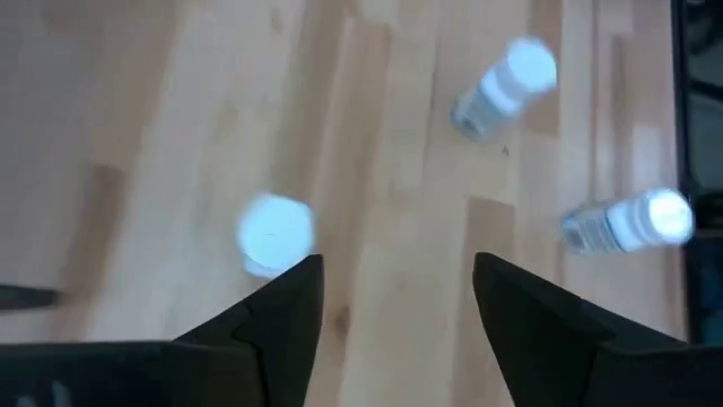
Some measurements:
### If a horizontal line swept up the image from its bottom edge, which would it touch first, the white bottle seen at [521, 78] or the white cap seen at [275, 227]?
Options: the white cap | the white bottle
the white cap

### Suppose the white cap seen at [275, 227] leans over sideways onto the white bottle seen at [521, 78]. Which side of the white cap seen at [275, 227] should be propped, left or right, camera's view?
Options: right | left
right

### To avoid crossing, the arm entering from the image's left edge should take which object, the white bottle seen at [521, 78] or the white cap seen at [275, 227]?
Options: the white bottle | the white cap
the white cap

